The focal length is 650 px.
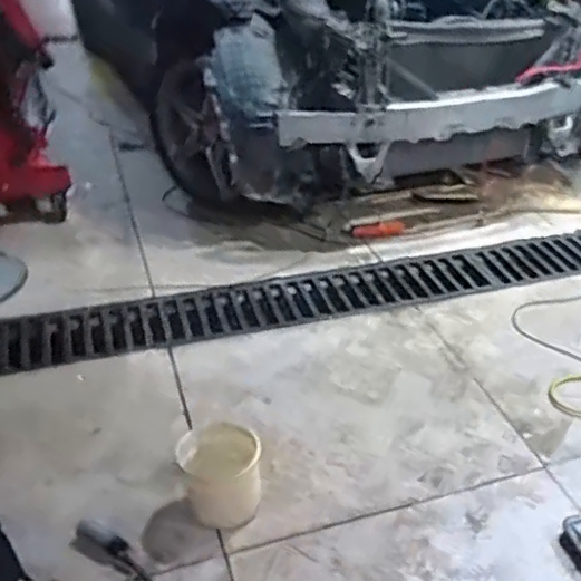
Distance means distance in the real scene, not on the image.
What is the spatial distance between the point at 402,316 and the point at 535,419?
0.582 metres

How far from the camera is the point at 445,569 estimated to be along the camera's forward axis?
1.281 meters

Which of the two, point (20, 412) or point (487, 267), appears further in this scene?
point (487, 267)

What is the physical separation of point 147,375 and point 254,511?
62.7cm

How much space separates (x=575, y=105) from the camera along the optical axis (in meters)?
2.477

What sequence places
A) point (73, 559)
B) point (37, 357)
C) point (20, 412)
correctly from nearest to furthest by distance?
point (73, 559), point (20, 412), point (37, 357)

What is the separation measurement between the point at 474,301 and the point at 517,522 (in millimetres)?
916

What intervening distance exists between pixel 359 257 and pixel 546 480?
1163 mm

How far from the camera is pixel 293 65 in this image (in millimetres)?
2457

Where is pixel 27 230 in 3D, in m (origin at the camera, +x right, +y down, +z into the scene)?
(-0.925, -0.181, 2.585)

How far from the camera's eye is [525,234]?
2562 mm

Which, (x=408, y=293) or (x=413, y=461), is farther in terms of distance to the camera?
(x=408, y=293)

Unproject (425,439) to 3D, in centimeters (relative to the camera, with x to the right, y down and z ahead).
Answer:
(36.1, 39.9, 164.6)

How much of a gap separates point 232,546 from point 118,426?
53.3 centimetres

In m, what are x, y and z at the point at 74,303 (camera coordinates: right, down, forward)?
(-0.682, 0.070, 2.252)

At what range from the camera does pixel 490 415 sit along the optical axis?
170.2 cm

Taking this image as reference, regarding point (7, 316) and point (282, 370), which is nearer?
point (282, 370)

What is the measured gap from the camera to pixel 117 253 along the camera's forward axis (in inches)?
101.92

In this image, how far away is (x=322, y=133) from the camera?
2.340m

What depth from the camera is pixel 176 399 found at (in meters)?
1.811

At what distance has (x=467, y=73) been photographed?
236.6cm

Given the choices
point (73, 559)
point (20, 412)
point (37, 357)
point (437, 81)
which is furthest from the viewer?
point (437, 81)

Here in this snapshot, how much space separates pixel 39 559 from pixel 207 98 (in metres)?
1.579
